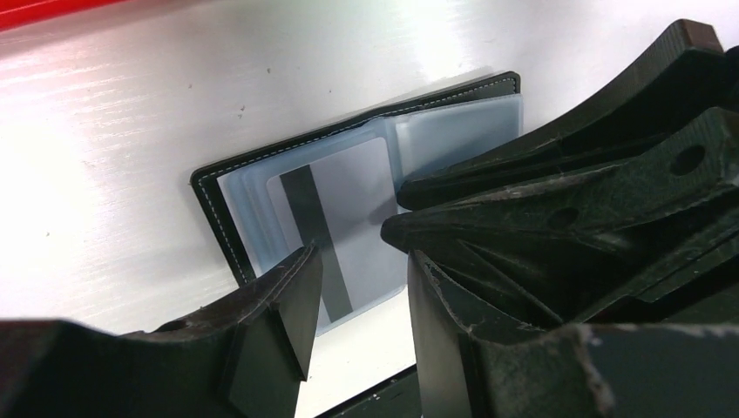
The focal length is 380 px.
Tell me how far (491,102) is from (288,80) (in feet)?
0.326

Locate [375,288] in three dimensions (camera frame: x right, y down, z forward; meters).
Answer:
(0.000, 0.040, 0.200)

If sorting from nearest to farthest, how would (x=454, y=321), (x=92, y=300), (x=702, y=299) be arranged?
1. (x=454, y=321)
2. (x=702, y=299)
3. (x=92, y=300)

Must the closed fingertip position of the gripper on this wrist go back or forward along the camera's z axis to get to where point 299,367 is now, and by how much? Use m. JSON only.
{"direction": "back", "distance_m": 0.039}

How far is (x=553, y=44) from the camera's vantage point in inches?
7.89

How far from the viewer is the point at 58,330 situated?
0.108 feet

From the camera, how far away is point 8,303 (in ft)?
0.435

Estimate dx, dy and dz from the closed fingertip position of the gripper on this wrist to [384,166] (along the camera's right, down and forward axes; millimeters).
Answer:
(9, -38, 22)

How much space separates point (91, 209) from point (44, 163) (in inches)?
0.79

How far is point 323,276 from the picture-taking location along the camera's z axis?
0.588ft

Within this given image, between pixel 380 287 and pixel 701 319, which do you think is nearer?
pixel 701 319

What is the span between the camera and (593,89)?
0.230 m

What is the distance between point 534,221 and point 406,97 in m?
0.085

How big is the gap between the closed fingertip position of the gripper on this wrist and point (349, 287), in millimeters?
47

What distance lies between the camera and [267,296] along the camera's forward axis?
0.092m

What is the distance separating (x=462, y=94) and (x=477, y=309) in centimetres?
12.7

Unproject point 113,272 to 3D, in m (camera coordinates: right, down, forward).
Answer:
(-0.101, 0.023, 0.145)

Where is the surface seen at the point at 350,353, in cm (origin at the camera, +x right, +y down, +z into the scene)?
(-1.5, 8.6, 23.0)

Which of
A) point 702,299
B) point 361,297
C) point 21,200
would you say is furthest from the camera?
point 361,297

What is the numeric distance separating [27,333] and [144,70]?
0.381 feet

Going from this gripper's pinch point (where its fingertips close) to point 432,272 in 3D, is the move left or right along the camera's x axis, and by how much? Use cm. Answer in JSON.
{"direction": "right", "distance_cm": 2.2}

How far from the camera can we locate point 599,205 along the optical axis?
10.5 cm

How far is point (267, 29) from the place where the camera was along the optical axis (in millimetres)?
135

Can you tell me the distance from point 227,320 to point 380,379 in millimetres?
203

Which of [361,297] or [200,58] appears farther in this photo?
[361,297]

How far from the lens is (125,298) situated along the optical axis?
0.495ft

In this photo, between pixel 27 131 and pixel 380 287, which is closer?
pixel 27 131
